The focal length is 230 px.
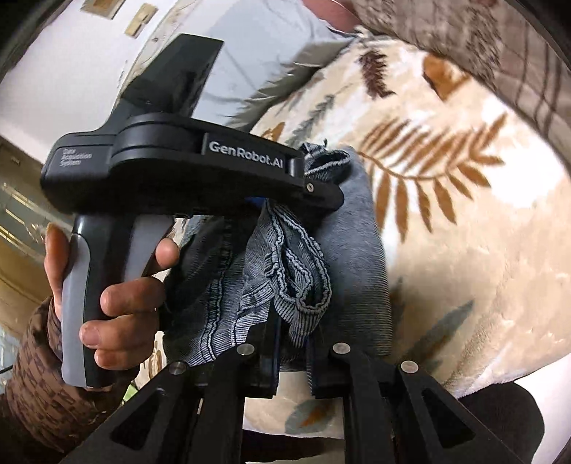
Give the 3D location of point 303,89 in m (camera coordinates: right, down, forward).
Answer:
(0.038, -0.305, 0.408)

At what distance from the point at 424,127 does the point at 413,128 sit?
1.1 centimetres

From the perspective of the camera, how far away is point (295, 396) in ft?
0.445

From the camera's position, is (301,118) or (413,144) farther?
(301,118)

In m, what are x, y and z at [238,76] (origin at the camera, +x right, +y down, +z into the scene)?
(-0.108, -0.361, 0.418)

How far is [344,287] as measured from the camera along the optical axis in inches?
5.09

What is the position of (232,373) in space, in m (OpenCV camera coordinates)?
(-0.018, 0.047, 0.062)

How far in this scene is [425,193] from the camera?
0.419ft

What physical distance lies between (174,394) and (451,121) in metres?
0.235

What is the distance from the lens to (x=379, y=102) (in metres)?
0.211

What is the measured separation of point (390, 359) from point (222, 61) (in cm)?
63.2

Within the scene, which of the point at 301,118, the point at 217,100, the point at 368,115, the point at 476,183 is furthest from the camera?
the point at 217,100

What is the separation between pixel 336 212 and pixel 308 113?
0.256 meters

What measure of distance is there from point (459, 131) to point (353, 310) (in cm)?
15.5

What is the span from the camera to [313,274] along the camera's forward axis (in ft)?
0.368

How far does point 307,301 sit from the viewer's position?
101 mm

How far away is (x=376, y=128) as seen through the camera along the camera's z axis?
0.642 feet

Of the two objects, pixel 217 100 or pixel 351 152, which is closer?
pixel 351 152

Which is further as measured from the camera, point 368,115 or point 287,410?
point 368,115

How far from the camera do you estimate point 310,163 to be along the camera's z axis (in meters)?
0.165

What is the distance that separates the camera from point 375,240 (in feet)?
0.446

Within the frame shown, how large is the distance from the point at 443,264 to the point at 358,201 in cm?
7.4

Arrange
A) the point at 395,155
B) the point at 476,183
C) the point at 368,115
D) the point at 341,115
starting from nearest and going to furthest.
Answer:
the point at 476,183
the point at 395,155
the point at 368,115
the point at 341,115
